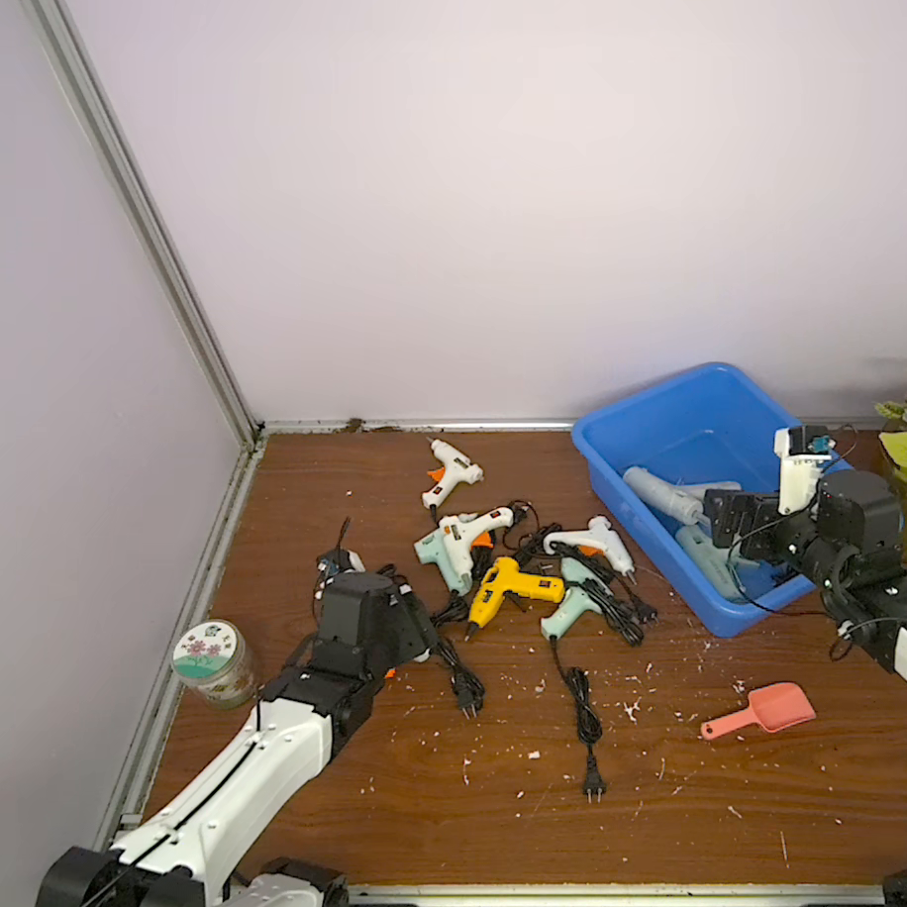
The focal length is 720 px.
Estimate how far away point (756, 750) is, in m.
0.89
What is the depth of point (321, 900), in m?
0.65
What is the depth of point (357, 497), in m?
1.16
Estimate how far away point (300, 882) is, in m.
0.66
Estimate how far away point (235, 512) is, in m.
1.17
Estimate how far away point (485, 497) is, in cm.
115.3
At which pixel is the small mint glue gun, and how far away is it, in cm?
(578, 600), 99.7 cm
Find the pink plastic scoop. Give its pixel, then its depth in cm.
(784, 704), 91.2 cm
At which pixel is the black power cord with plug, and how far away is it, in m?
(589, 726), 0.897 m
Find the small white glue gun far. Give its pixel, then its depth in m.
(456, 467), 1.172 m
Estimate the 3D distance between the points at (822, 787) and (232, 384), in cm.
105.3
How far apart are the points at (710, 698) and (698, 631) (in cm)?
9.7
